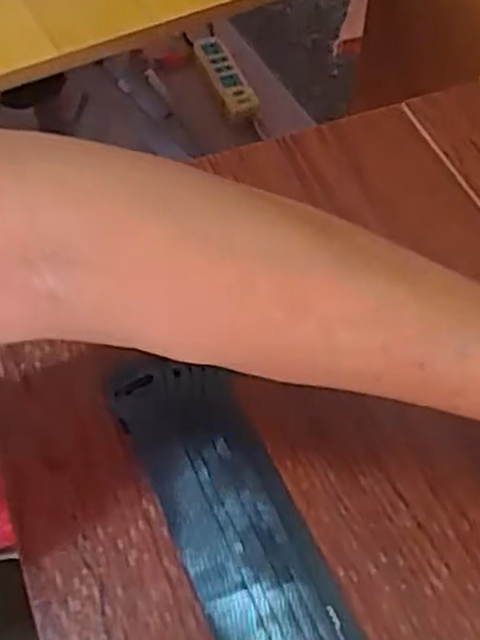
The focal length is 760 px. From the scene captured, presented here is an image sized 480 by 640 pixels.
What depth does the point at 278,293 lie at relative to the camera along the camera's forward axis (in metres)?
0.246

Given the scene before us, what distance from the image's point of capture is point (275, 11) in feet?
4.581

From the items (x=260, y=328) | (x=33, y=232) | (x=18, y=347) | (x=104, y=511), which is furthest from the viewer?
(x=18, y=347)

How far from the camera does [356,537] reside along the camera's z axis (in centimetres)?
32.8

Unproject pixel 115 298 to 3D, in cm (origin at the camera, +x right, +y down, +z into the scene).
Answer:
(-4.1, -0.7, 25.0)

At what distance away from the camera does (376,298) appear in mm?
251

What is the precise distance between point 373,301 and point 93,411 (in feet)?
0.528

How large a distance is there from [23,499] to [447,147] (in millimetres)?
305

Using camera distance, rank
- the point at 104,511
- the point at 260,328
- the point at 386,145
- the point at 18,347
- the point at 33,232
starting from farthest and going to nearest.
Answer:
1. the point at 386,145
2. the point at 18,347
3. the point at 104,511
4. the point at 260,328
5. the point at 33,232

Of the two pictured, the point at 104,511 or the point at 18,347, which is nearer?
the point at 104,511

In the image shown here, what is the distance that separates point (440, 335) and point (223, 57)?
1125 mm

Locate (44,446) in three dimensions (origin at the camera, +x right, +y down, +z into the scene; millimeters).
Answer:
(-87, 56, 344)

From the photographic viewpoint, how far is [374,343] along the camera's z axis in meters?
0.253

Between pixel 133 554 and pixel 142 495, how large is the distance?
25 millimetres

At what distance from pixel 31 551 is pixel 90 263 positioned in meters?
0.147

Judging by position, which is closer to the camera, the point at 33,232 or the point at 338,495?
the point at 33,232

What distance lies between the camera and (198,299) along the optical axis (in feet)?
0.814

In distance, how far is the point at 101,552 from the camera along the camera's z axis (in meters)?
0.321

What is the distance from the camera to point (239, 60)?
51.08 inches

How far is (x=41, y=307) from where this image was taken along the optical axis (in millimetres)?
251

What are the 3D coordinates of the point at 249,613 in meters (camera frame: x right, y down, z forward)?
(0.004, 0.116, 0.304)

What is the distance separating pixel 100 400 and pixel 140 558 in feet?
0.250

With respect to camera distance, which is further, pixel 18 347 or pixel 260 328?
pixel 18 347
